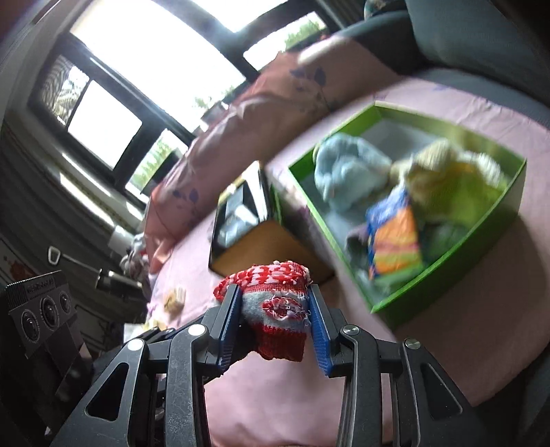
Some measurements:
<question>How far from the camera would you say pixel (x=299, y=113) is in centimetres? Reply in plain English.</question>
<answer>The photo places pixel (x=299, y=113) at a depth of 55.7 cm.</answer>
<question>Please report the distance between the lens and pixel (x=277, y=298). In centimetres, please. Reply in plain English.</question>
<answer>The camera depth at pixel (x=277, y=298) is 10.6 cm.</answer>
<question>Guess how far pixel (x=153, y=313) is from the lens. In centimetres, please. Reply in plain English.</question>
<answer>Pixel (x=153, y=313) lies at roughly 53.9 cm from the camera.</answer>
<question>delta depth pixel (x=203, y=144) vs pixel (x=208, y=297) in centimetres? Reply in plain English.</question>
<answer>Pixel (x=203, y=144) is farther from the camera than pixel (x=208, y=297) by 24.4 cm.</answer>
<question>Please report the distance between the lens and pixel (x=179, y=165). In centimetres, please. Reply in plain English.</question>
<answer>The camera sees pixel (x=179, y=165) at a depth of 72.8 cm.</answer>
<question>Measure how far pixel (x=179, y=165) and pixel (x=153, y=313) are from each other. In centimetres, please. Reply in plain English.</question>
<answer>distance from pixel (x=179, y=165) to pixel (x=153, y=313) is roughly 53.8 cm</answer>
<question>I want to know how far pixel (x=203, y=144) is from pixel (x=299, y=113). In centimetres, please. Reply in plain English.</question>
<answer>Measured point to point, pixel (x=203, y=144) and pixel (x=299, y=113) are 34.4 cm apart.</answer>
